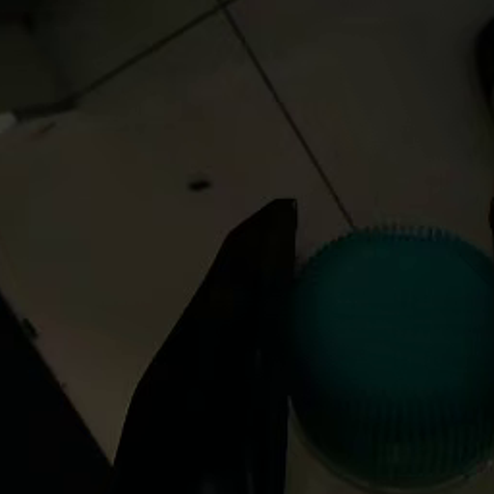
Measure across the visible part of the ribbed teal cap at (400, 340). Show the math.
True size ≈ 2.9 cm
Edges: (400, 230), (400, 489)
Size in the image = 489 - 230 = 259 px
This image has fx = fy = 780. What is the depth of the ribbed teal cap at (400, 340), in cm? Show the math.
Depth = focal length · true size / size in the image = 780 · 2.9 / 259 = 8.7 cm
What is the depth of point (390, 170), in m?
0.619
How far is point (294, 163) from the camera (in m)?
0.623
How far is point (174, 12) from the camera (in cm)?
60.9
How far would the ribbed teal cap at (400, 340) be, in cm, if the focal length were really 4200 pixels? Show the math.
Depth = focal length · true size / size in the image = 4200 · 2.9 / 259 = 47.0 cm
